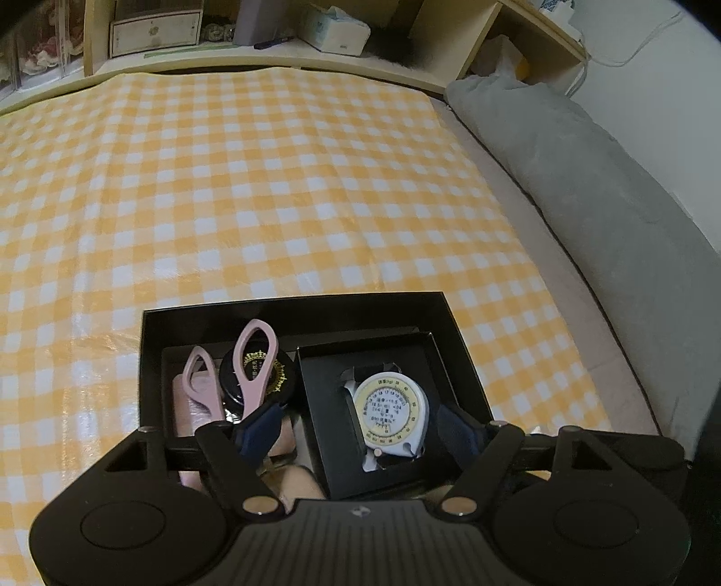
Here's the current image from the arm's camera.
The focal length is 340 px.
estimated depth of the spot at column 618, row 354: 15.3 inches
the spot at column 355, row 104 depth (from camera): 17.1 inches
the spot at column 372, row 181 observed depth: 14.2 inches
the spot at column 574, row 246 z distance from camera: 17.1 inches
